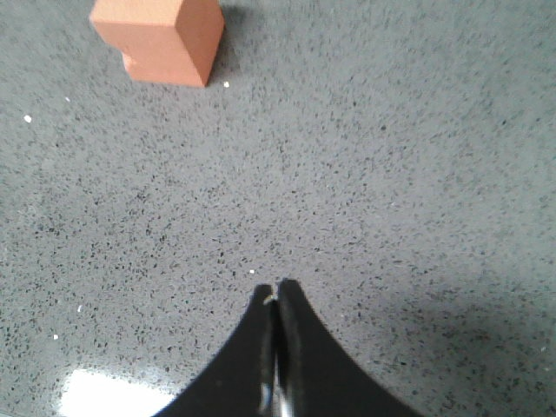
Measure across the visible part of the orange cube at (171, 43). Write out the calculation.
Actual span ≈ 7.8 cm
Edge pixels: (109, 43), (218, 43)
Apparent span = 218 - 109 = 109 px
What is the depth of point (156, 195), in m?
0.290
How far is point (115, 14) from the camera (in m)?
0.271
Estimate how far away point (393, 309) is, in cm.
24.0
